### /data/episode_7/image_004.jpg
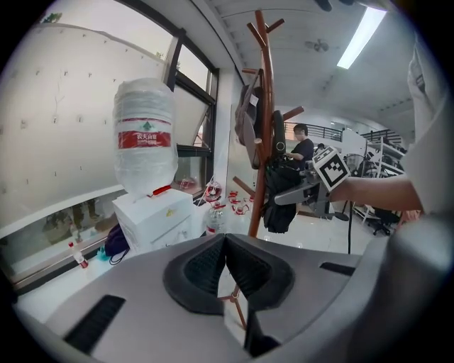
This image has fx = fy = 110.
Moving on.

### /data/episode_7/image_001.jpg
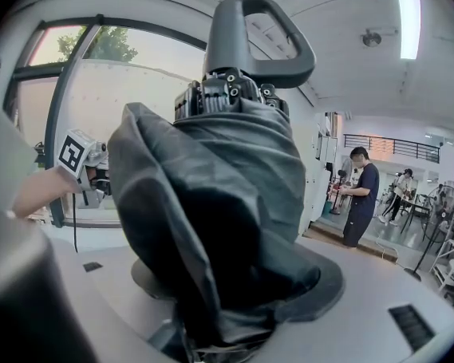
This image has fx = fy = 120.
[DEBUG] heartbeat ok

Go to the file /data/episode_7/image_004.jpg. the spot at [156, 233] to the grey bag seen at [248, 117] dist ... 48cm.
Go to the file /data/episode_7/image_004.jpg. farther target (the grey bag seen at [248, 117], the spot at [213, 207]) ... The spot at [213, 207].
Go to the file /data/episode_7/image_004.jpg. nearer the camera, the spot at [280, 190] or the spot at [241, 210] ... The spot at [280, 190].
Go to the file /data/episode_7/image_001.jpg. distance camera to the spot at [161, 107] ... 101cm.
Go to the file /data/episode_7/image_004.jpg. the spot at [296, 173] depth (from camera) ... 23cm.
